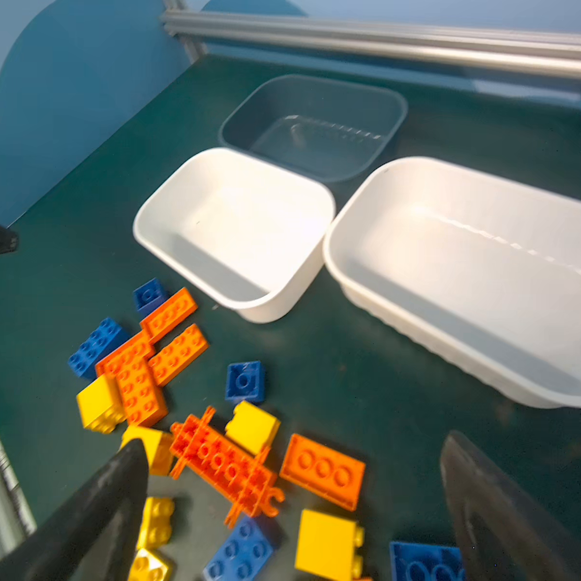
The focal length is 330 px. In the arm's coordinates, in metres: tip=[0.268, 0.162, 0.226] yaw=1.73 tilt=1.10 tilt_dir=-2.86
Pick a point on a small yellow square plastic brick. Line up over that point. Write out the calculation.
Small yellow square plastic brick: at (328, 535)
Spot straight below the gripper: (345, 491)
Offset right in the image ~ -0.014 m
Offset up in the image ~ -0.025 m
Image right, in the arm's axes = (cos(yaw), sin(yaw)) = (cos(1.73), sin(1.73)) = (-0.159, 0.987)
Image up, in the arm's axes = (-sin(yaw), cos(yaw)) = (-0.987, -0.159)
Move = offset right * image right + offset up * image up = -0.014 * (-0.159, 0.987) + (-0.025) * (-0.987, -0.159) = (0.027, -0.010) m
Goal = tip + move = (0.268, 0.162) + (0.027, -0.010) = (0.295, 0.152) m
Length of the move = sqrt(0.027**2 + (-0.010)**2) = 0.029 m
Lined up already (within 0.02 m)? 0.029 >= 0.02, so no
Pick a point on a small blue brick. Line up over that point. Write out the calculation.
Small blue brick: at (244, 374)
Spot straight below the gripper: (345, 491)
Offset right in the image ~ -0.087 m
Offset up in the image ~ 0.094 m
Image right, in the arm's axes = (cos(yaw), sin(yaw)) = (cos(1.73), sin(1.73)) = (-0.159, 0.987)
Image up, in the arm's axes = (-sin(yaw), cos(yaw)) = (-0.987, -0.159)
Move = offset right * image right + offset up * image up = -0.087 * (-0.159, 0.987) + 0.094 * (-0.987, -0.159) = (-0.079, -0.101) m
Goal = tip + move = (0.268, 0.162) + (-0.079, -0.101) = (0.189, 0.061) m
Length of the move = sqrt((-0.079)**2 + (-0.101)**2) = 0.128 m
Lined up already (within 0.02 m)? 0.128 >= 0.02, so no
